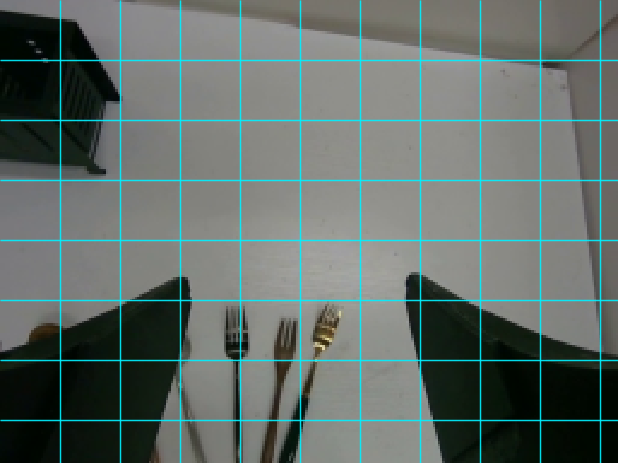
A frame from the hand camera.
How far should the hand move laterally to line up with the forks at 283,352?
left 0.026 m
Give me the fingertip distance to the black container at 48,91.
0.335 m
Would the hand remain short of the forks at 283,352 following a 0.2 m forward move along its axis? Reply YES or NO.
NO
